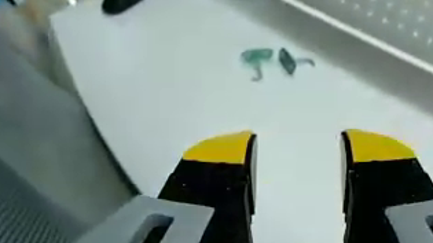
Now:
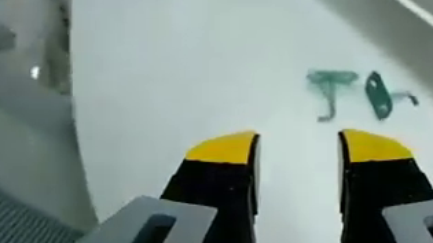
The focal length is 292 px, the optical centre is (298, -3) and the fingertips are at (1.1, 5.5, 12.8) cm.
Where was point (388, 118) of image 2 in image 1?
[294, 74]
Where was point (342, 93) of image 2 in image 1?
[264, 64]
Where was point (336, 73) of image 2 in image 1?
[259, 50]
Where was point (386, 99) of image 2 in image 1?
[292, 62]
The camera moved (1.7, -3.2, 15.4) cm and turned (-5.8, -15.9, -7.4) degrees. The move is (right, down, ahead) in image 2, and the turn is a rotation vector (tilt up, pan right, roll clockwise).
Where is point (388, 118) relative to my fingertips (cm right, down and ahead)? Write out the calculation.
Match in image 1: (294, 74)
Lens distortion: too large to triangulate
Depth ≈ 22.3 cm
Right of the camera ≈ 7.6 cm
Down from the camera ≈ 10.3 cm
From the fingertips = (right, down, depth) − fingertips = (7.6, 10.3, 22.3) − (1.1, 5.5, 12.8) = (6.5, 4.8, 9.5) cm
Between the fingers? no
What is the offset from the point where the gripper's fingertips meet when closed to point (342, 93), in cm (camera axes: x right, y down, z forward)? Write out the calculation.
Match in image 1: (264, 64)
Lens distortion: small
Corrected for the turn = (264, 64) rotated by (5.8, 15.9, 7.4) degrees = (339, 34)
Disparity in y = 34 − 93 = -59 px
Pixels from centre = 34 − (-3) = 37 px
Depth = (focal length × move down − pixels from centre × move ahead) ÷ disparity = (292 × (-3.2) − 37 × 15.4) ÷ (-59) = (-934.4 − 569.8) ÷ (-59) = -1504.2 ÷ (-59) = 25.5 cm
Right of the camera ≈ 4.0 cm
Down from the camera ≈ 8.8 cm
From the fingertips = (right, down, depth) − fingertips = (4.0, 8.8, 25.5) − (1.1, 5.5, 12.8) = (2.9, 3.3, 12.7) cm
Between the fingers? no
